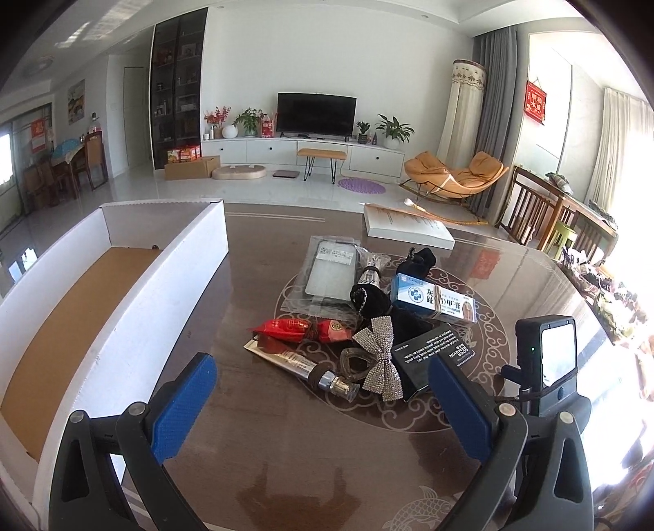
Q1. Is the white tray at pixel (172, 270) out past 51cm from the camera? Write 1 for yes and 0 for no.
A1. 0

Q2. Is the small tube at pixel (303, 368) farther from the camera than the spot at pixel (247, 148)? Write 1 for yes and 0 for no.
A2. 0

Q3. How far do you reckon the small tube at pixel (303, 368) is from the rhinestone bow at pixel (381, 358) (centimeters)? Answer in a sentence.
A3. The straight-line distance between the small tube at pixel (303, 368) and the rhinestone bow at pixel (381, 358) is 8cm.

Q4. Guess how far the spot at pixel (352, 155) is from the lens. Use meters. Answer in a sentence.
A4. Along the camera's viewing axis, the spot at pixel (352, 155) is 2.55m out.

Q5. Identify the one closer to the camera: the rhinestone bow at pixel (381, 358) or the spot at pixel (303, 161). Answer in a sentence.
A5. For the rhinestone bow at pixel (381, 358) versus the spot at pixel (303, 161), closer to the camera is the rhinestone bow at pixel (381, 358).

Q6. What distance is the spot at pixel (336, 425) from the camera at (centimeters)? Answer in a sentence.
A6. The depth of the spot at pixel (336, 425) is 22cm.

